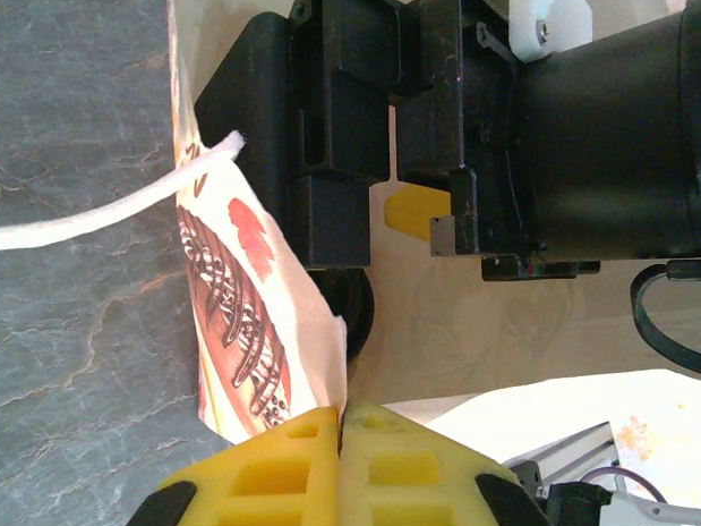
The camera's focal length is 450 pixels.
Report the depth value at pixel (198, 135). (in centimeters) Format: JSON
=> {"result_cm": 12.2}
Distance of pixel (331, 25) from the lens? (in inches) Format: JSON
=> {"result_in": 3.7}
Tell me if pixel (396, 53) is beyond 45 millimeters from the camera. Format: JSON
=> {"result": true}
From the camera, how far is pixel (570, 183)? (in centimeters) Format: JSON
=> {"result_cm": 10.4}
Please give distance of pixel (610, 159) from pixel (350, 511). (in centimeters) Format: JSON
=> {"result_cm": 8.9}
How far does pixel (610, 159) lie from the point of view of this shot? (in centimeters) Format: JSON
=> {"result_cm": 9.7}
